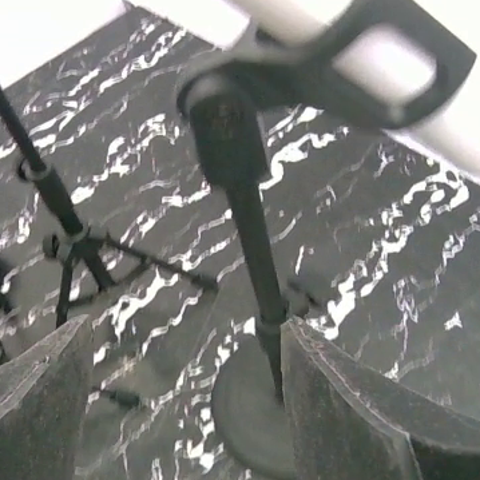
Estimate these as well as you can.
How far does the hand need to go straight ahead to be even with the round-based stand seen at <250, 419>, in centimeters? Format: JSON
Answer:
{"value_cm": 7.5}
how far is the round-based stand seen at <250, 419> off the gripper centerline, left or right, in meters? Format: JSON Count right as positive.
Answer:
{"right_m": 0.044}
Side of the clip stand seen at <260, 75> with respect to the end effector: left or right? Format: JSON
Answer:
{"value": "right"}
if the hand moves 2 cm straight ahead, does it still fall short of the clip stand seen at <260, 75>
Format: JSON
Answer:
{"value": true}
